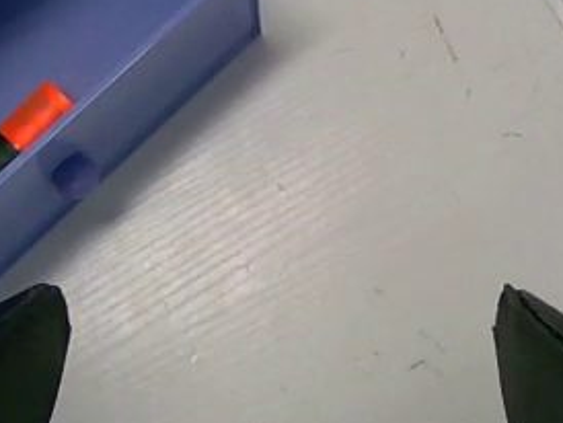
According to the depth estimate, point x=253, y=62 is 39 cm from the camera.
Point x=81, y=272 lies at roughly 37 cm from the camera.
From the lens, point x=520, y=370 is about 13 cm away.
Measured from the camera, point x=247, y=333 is 37 cm away.
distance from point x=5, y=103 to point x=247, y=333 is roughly 16 cm
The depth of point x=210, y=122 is 39 cm.
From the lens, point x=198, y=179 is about 38 cm away.
